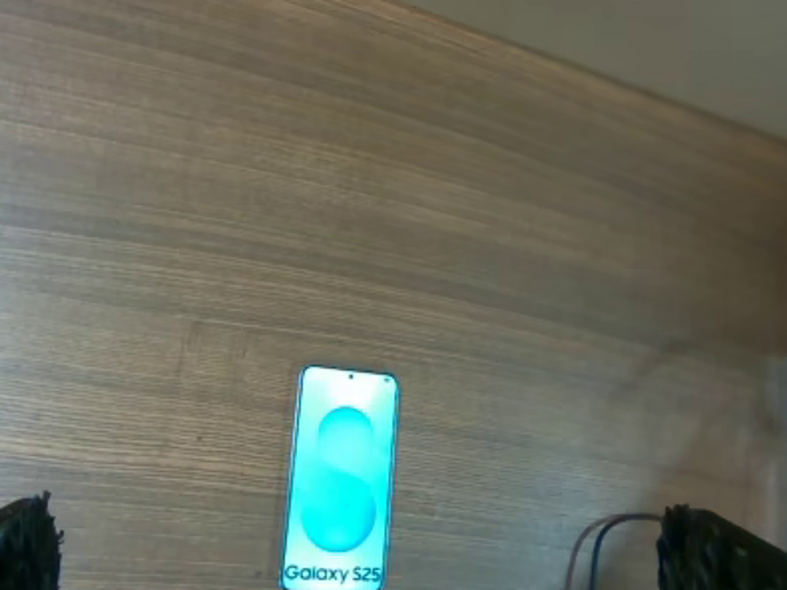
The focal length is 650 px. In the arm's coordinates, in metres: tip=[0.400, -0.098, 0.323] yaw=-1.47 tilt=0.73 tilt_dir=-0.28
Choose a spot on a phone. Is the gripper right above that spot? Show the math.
Phone: at (345, 401)
Spot straight below the gripper: (199, 468)
Error right in the picture ≈ 0.093 m
Error up in the picture ≈ 0.046 m
Picture right, in the arm's axes = (cos(yaw), sin(yaw)) = (cos(-1.47), sin(-1.47)) = (0.101, -0.995)
Picture up, in the arm's axes = (-sin(yaw), cos(yaw)) = (0.995, 0.101)
Move = error right × picture right + error up × picture up = 0.093 × (0.101, -0.995) + 0.046 × (0.995, 0.101) = (0.055, -0.088) m
New position = tip + move = (0.400, -0.098) + (0.055, -0.088) = (0.455, -0.186) m
Distance to move = √(0.055² + (-0.088)²) = 0.104 m
Lined up (within 0.02 m)? 0.104 ≥ 0.02, so no
